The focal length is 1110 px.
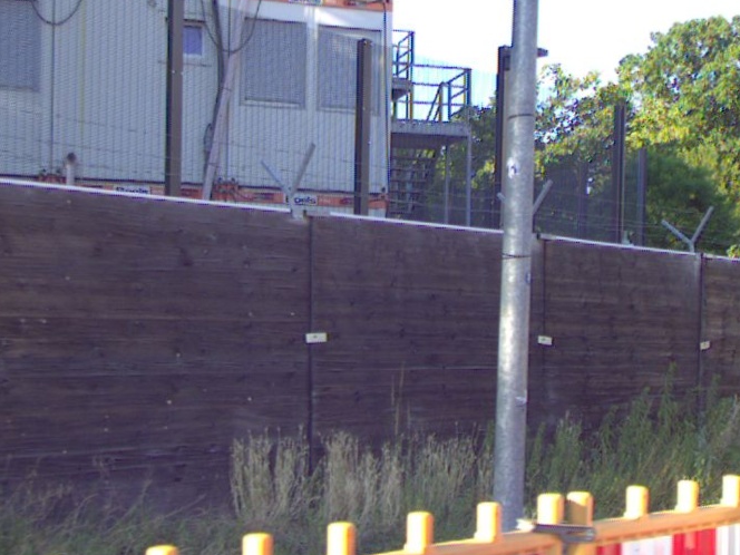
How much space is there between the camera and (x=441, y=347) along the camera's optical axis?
8.47m

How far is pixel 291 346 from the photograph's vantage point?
753 cm

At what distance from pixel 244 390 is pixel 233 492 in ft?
2.10

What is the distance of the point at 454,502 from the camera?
7.92 meters

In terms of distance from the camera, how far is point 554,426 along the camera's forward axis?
9315mm

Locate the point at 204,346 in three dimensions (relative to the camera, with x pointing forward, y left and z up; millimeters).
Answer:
(7021, 1066, -423)

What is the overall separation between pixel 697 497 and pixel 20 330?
5.03 m

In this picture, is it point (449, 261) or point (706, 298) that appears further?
point (706, 298)

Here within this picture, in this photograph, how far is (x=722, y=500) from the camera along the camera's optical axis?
8446 mm

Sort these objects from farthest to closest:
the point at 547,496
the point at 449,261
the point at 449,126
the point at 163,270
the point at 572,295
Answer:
the point at 449,126
the point at 572,295
the point at 449,261
the point at 547,496
the point at 163,270

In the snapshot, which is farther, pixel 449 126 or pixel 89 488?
pixel 449 126

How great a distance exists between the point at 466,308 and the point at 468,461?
116 cm

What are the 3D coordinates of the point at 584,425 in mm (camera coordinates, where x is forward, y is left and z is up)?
(8978, -1716, -1151)

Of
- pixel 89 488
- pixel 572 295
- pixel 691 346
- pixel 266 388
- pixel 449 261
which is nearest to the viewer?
pixel 89 488

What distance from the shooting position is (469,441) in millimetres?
8269

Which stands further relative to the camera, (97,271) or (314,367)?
(314,367)

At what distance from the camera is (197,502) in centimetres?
693

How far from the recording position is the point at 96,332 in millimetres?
6494

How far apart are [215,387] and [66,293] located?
121cm

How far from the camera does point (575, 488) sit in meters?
8.43

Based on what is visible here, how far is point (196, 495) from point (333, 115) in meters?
10.0

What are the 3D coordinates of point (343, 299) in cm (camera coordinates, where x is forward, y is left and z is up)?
(783, 19, -15)

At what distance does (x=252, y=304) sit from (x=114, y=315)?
1.04m
